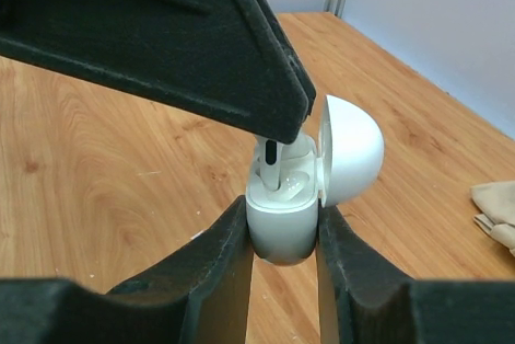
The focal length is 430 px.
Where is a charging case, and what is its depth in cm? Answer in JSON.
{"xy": [330, 175], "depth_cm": 11.1}
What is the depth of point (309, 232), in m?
0.117
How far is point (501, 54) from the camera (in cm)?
64.3
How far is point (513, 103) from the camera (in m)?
0.641
